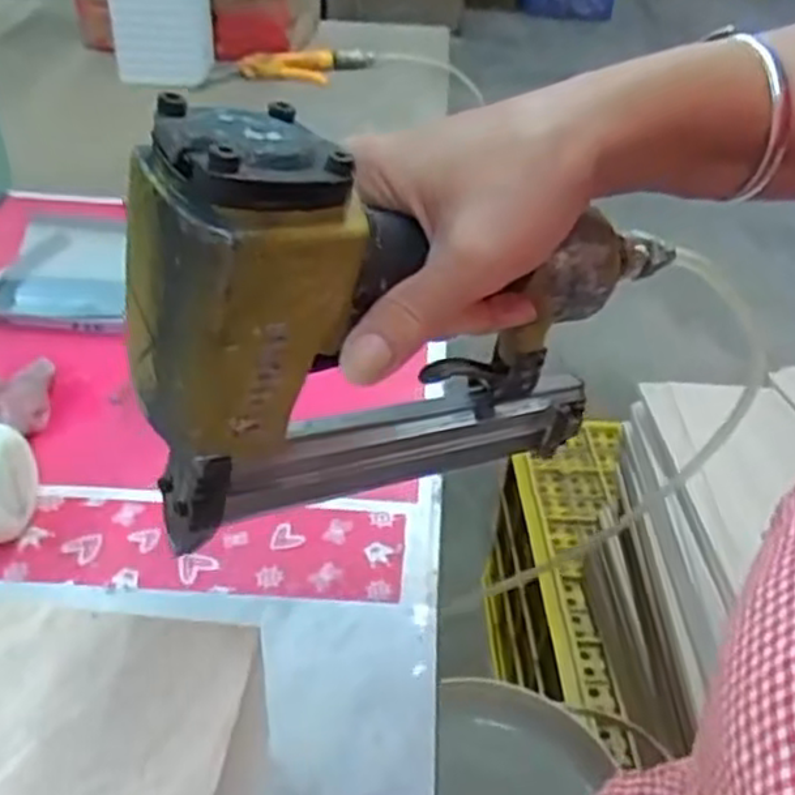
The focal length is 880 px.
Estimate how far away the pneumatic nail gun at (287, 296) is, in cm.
34.0
